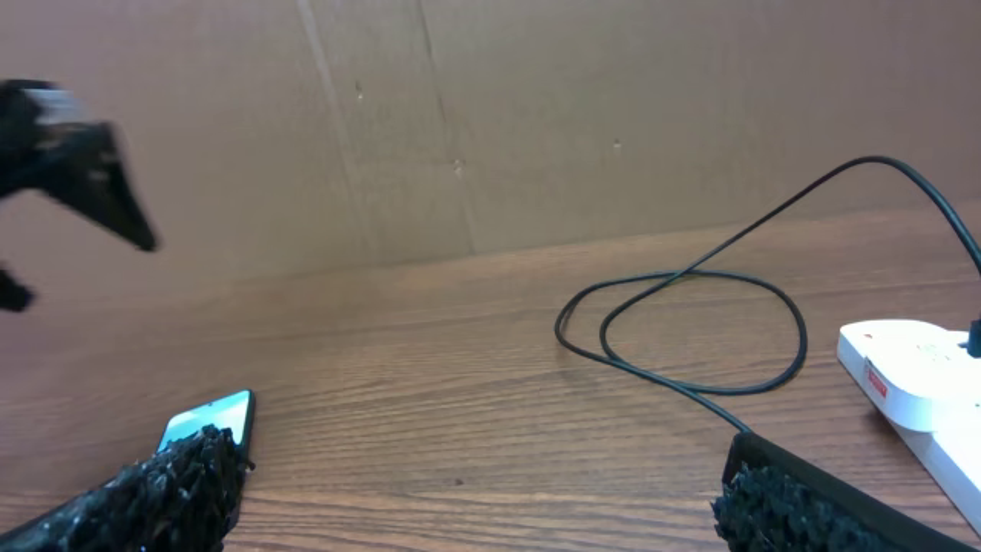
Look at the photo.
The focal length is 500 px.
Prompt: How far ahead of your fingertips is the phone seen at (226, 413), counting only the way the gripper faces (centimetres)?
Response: 26.7 cm

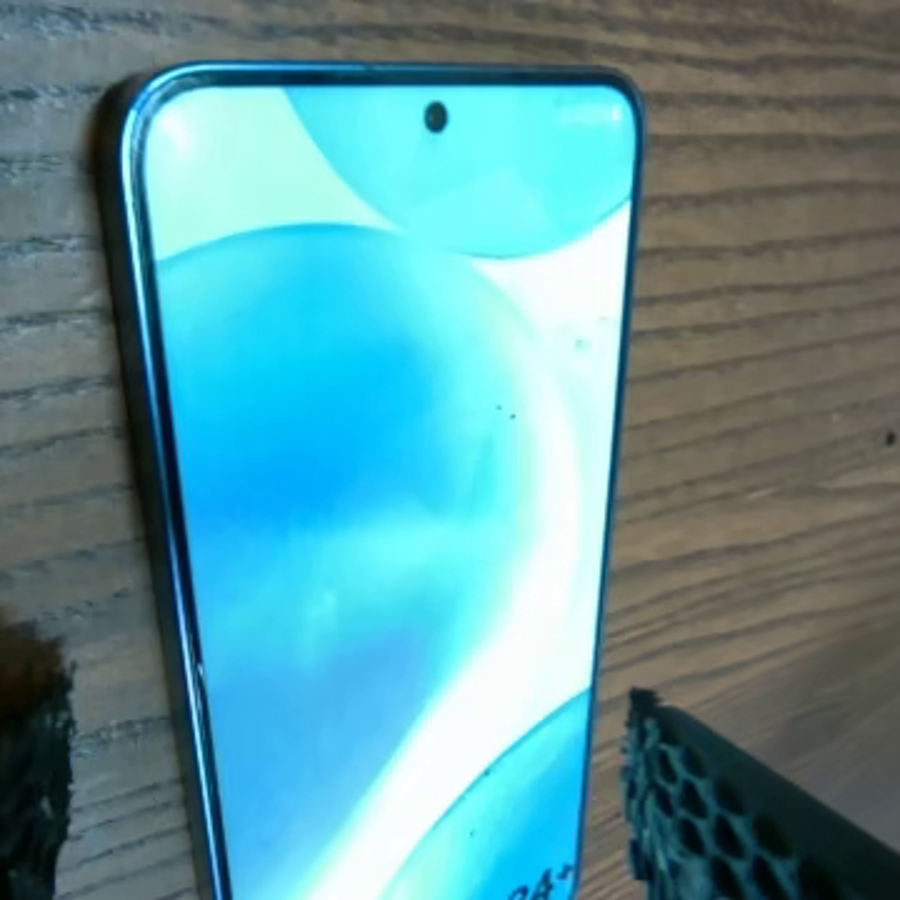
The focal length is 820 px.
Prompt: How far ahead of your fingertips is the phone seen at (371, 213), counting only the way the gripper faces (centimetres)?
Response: 2.3 cm

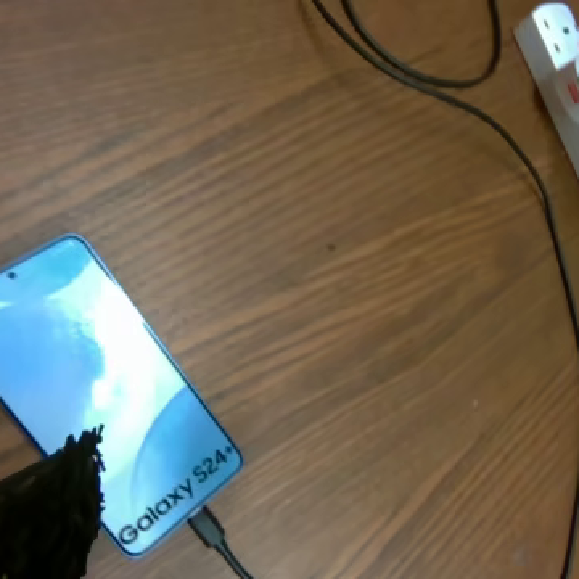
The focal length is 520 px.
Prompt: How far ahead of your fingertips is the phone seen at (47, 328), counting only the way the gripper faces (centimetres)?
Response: 15.2 cm

